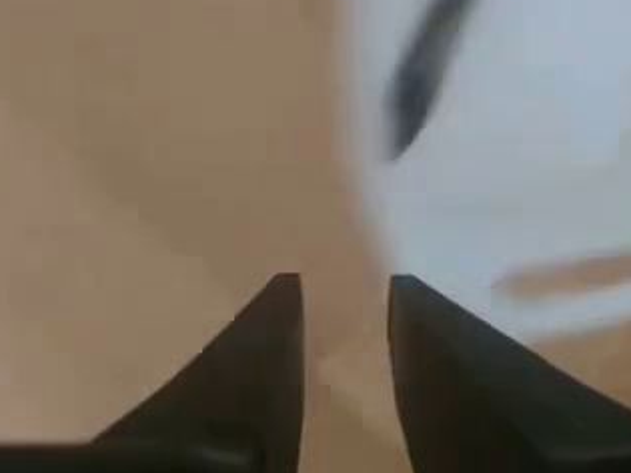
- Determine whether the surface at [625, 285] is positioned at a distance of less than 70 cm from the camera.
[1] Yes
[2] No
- 1
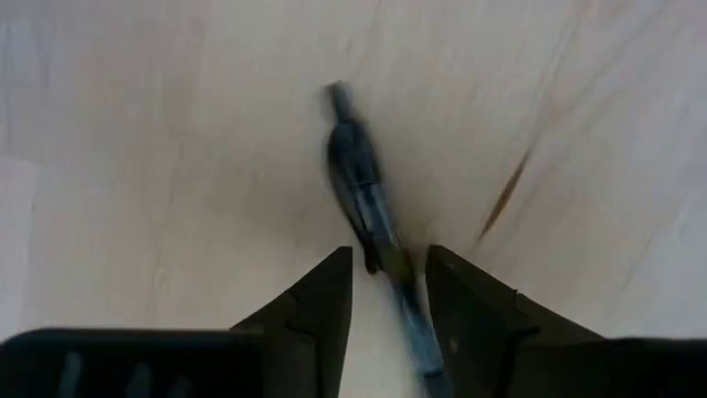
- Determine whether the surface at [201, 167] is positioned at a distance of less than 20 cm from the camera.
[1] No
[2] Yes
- 2
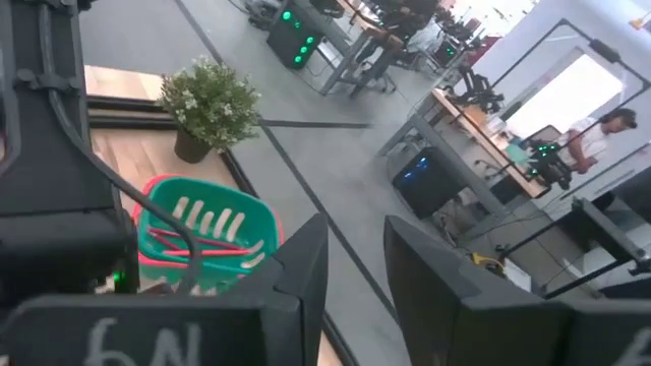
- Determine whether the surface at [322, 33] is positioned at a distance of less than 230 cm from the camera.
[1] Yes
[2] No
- 2
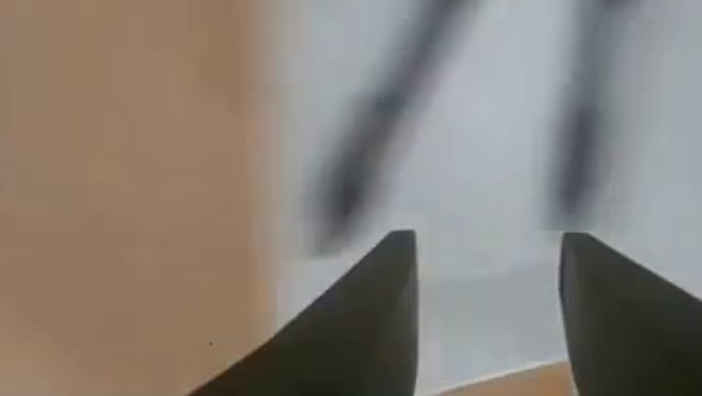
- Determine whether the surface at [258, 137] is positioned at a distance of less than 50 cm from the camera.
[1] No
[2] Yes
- 2
